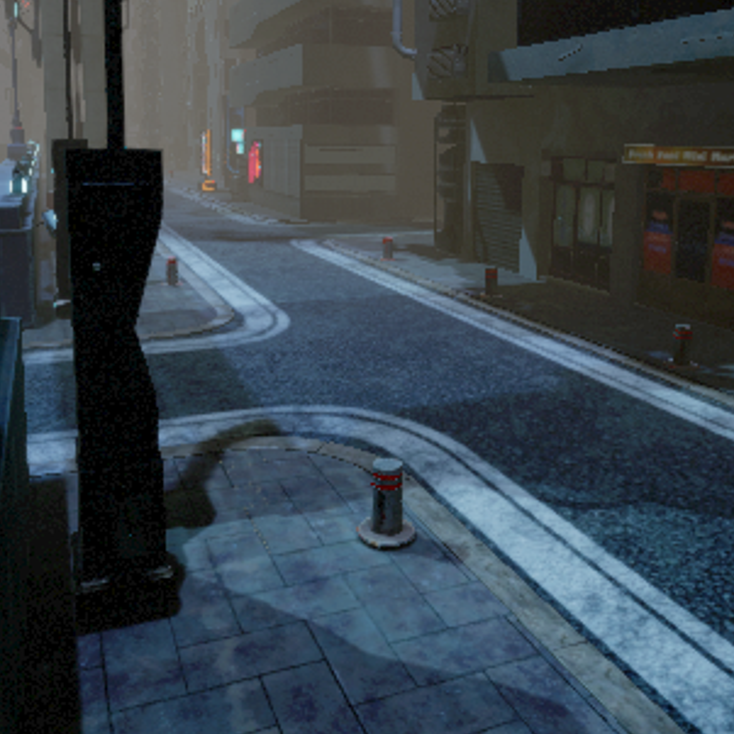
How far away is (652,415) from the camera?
9.22 m

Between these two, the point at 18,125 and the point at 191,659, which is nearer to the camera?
the point at 191,659

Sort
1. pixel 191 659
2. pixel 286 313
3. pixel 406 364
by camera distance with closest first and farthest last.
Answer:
pixel 191 659
pixel 406 364
pixel 286 313

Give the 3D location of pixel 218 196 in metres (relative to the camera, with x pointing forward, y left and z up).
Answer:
(39.08, 7.66, 8.86)

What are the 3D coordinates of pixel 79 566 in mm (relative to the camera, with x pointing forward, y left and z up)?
(5318, 1877, -1261)

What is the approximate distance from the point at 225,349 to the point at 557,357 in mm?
4850

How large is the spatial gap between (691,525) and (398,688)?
3.19 metres

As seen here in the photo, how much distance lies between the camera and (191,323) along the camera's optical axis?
13134mm

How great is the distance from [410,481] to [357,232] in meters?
18.9

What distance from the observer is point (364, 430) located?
8.63 m

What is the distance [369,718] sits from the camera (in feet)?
15.1

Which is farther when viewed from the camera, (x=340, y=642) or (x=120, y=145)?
(x=340, y=642)

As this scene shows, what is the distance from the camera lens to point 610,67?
9816 millimetres

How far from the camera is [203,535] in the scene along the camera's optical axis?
6436 millimetres

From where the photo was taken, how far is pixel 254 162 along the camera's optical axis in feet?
114

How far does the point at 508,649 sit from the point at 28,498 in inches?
152

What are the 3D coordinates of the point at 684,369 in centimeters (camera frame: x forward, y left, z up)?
(1082, -430, 3)

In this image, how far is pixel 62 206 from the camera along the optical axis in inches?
500

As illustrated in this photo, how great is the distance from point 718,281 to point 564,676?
31.5 ft

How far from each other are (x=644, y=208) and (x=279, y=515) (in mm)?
10159

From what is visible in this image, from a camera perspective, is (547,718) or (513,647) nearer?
(547,718)

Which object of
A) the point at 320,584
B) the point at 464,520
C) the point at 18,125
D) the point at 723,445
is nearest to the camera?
the point at 320,584

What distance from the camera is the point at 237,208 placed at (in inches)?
1300
